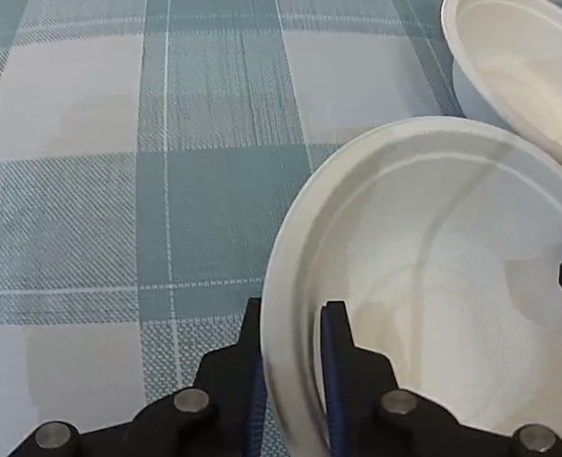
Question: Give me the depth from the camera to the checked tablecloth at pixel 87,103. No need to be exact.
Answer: roughly 22 centimetres

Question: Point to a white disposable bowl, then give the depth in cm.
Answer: 455,280, 18 centimetres

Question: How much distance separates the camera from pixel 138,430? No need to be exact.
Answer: roughly 7 centimetres

